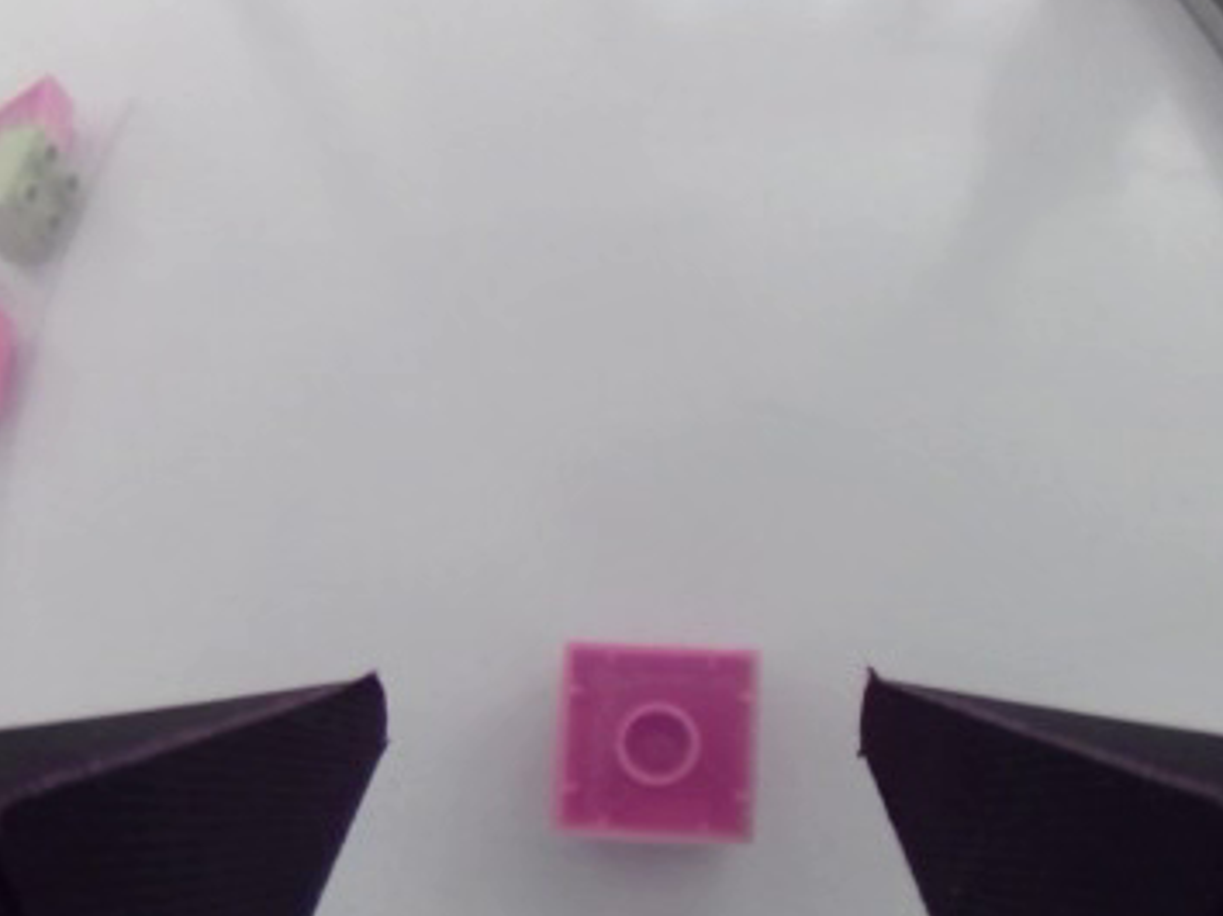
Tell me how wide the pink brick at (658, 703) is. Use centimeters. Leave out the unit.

3.1

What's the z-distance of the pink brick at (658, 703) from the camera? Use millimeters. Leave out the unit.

124

